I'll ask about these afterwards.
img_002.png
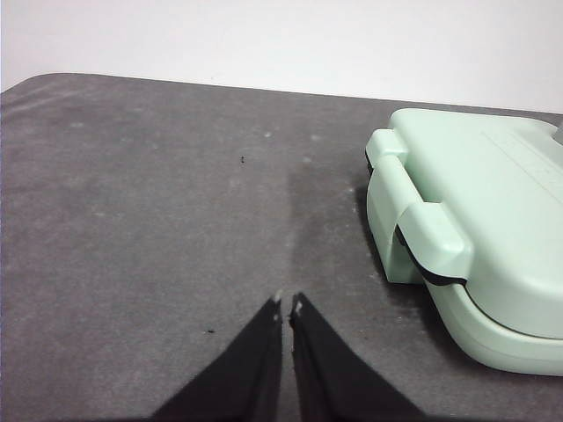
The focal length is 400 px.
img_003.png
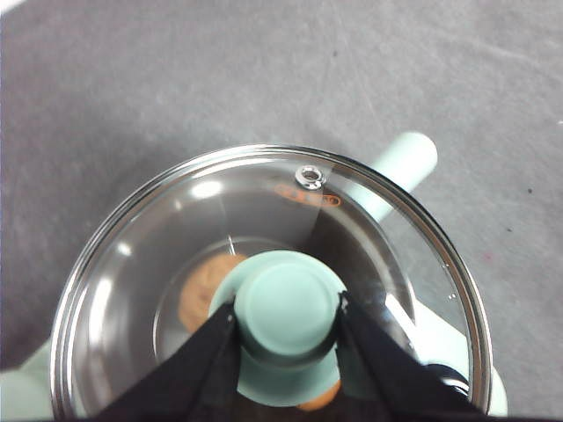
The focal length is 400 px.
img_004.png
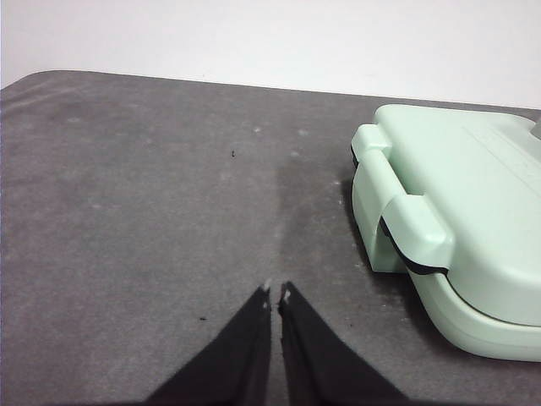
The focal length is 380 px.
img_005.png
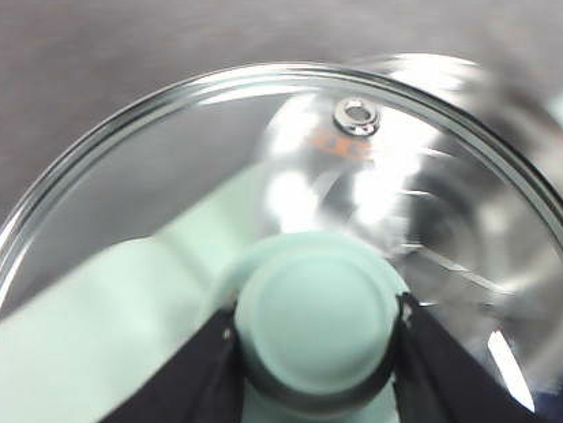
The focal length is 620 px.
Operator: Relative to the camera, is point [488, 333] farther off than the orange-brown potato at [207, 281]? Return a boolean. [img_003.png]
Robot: false
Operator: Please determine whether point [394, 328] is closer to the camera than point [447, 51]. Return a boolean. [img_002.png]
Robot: true
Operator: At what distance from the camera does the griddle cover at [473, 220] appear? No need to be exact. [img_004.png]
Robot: approximately 22 cm
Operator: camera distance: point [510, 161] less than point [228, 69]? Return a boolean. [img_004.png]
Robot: true
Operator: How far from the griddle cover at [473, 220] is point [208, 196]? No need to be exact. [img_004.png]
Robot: approximately 24 cm
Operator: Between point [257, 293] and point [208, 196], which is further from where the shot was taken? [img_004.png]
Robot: point [208, 196]
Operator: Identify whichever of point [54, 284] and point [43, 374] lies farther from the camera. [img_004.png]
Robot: point [54, 284]
